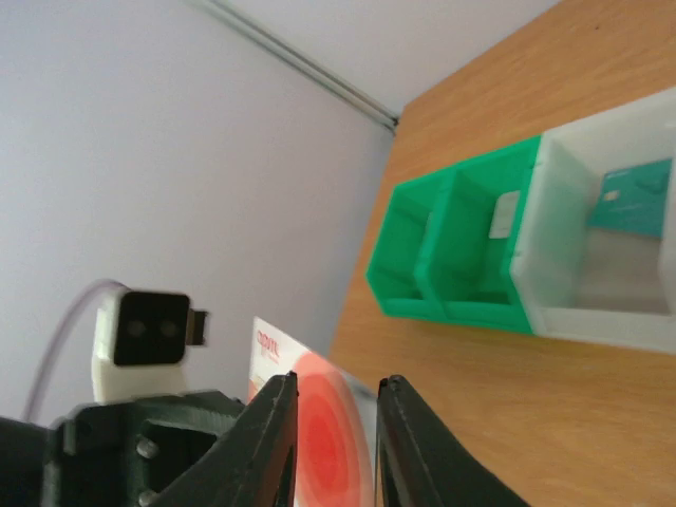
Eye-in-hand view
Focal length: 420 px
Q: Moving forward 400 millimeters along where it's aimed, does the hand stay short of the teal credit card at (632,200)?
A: no
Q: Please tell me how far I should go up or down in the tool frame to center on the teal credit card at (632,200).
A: 43 millimeters down
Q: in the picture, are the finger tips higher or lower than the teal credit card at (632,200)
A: lower
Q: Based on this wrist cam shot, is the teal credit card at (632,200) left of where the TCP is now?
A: no
